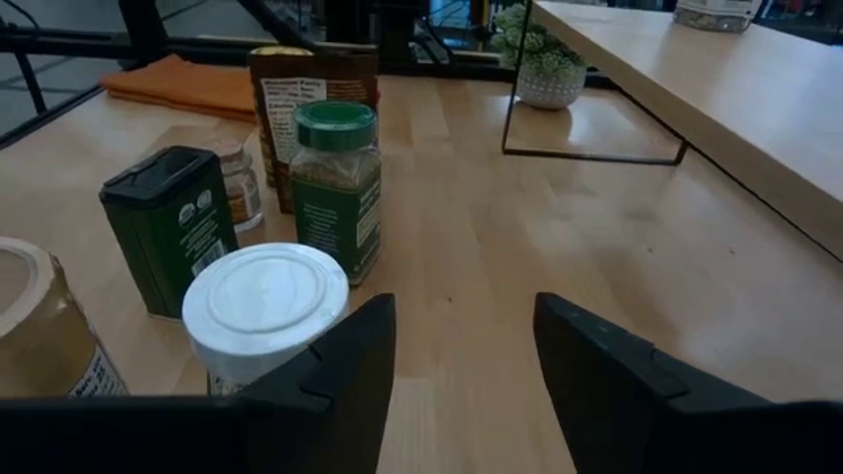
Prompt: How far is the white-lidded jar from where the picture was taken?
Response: about 11.3 cm

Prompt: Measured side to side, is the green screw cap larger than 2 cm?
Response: yes

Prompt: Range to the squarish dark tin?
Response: about 21.6 cm

